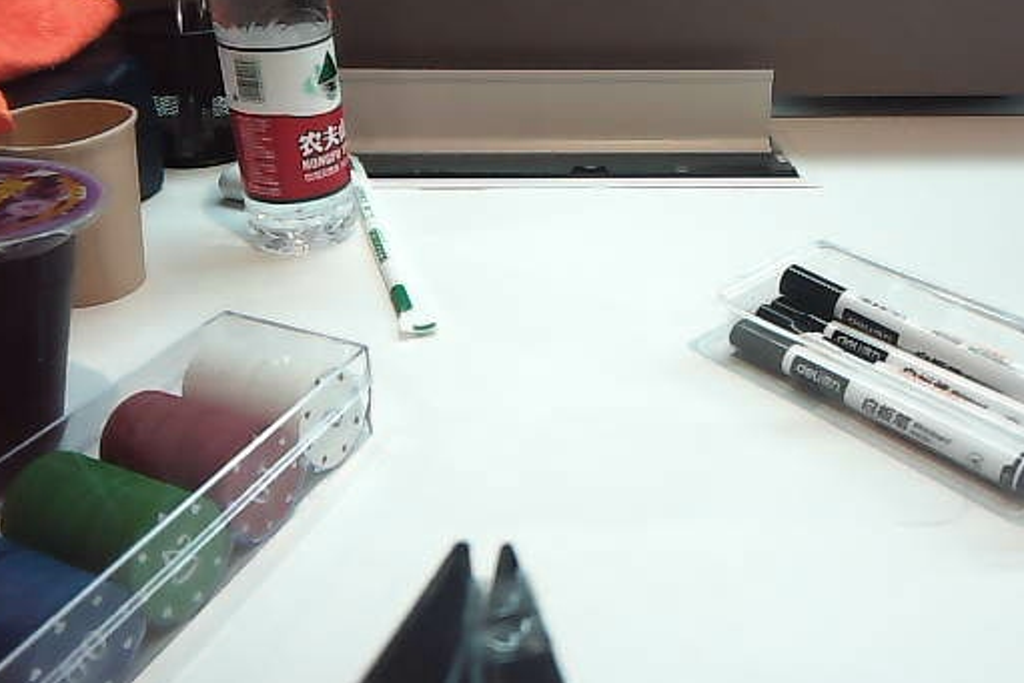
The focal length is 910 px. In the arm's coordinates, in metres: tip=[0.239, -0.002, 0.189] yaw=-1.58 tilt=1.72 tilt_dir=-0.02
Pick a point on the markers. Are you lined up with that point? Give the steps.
Markers: at (912, 369)
Spot straight below the gripper: below the picture
Error right in the picture ≈ 0.154 m
Error up in the picture ≈ 0.274 m
Picture right, in the arm's axes = (cos(yaw), sin(yaw)) = (cos(-1.58), sin(-1.58)) = (-0.009, -1.000)
Picture up, in the arm's axes = (-sin(yaw), cos(yaw)) = (1.000, -0.009)
Move = error right × picture right + error up × picture up = 0.154 × (-0.009, -1.000) + 0.274 × (1.000, -0.009) = (0.273, -0.156) m
New position = tip + move = (0.239, -0.002) + (0.273, -0.156) = (0.512, -0.158) m
Length of the move = √(0.273² + (-0.156)²) = 0.314 m
Lined up (within 0.02 m)? 0.314 ≥ 0.02, so no
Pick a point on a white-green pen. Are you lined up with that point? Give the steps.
White-green pen: at (387, 267)
Spot straight below the gripper: below the picture
Error right in the picture ≈ -0.099 m
Error up in the picture ≈ 0.393 m
Picture right, in the arm's axes = (cos(yaw), sin(yaw)) = (cos(-1.58), sin(-1.58)) = (-0.009, -1.000)
Picture up, in the arm's axes = (-sin(yaw), cos(yaw)) = (1.000, -0.009)
Move = error right × picture right + error up × picture up = -0.099 × (-0.009, -1.000) + 0.393 × (1.000, -0.009) = (0.394, 0.095) m
New position = tip + move = (0.239, -0.002) + (0.394, 0.095) = (0.633, 0.093) m
Length of the move = √(0.394² + 0.095²) = 0.405 m
Lined up (within 0.02 m)? 0.405 ≥ 0.02, so no
